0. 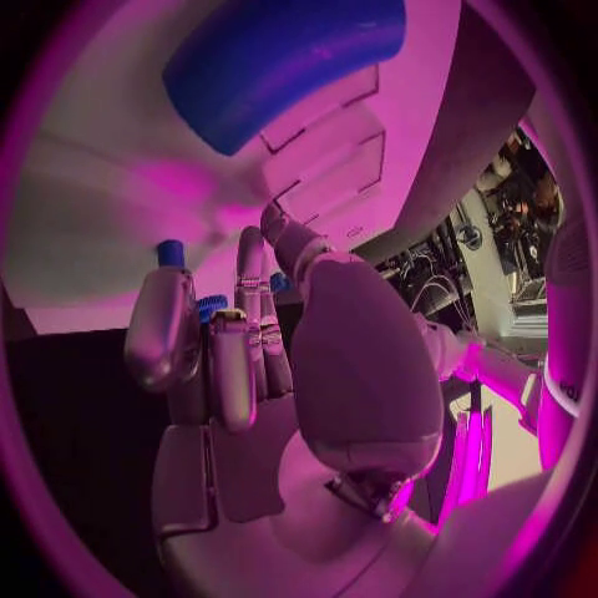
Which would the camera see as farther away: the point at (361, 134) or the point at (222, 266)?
The point at (222, 266).
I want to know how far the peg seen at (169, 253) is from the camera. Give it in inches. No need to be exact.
3 inches.
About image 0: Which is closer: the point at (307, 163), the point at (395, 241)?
The point at (307, 163).
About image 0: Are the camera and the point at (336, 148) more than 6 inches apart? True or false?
False.
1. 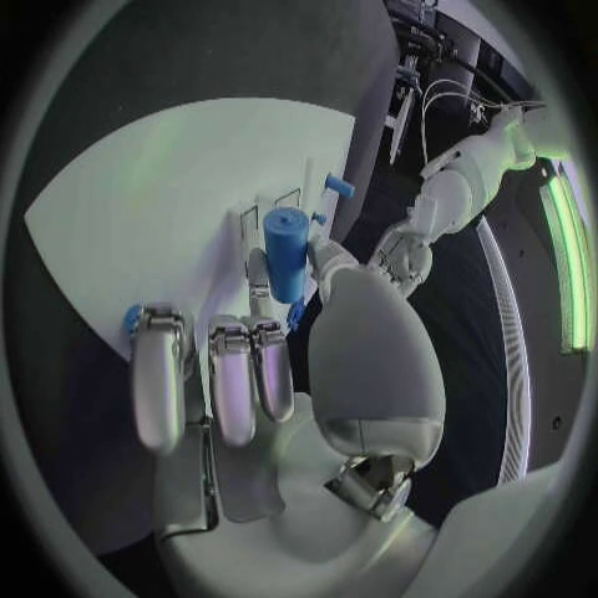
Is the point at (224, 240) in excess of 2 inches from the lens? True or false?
True.
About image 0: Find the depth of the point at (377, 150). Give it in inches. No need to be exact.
3 inches.
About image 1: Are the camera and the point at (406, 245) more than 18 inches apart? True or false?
False.
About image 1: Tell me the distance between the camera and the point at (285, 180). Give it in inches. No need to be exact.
6 inches.
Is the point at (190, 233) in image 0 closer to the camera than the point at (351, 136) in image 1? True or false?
True.
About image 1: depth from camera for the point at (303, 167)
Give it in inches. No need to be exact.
7 inches.
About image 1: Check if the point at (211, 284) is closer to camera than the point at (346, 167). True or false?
True.
